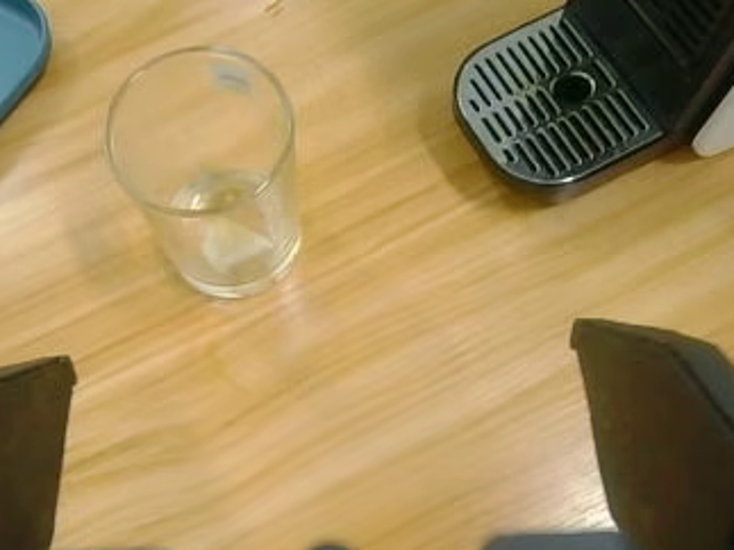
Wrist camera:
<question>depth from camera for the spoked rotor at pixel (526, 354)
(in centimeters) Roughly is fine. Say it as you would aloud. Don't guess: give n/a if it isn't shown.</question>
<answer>n/a</answer>
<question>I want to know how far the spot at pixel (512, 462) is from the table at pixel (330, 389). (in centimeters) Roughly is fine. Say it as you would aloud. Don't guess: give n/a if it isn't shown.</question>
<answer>Nine centimetres.</answer>
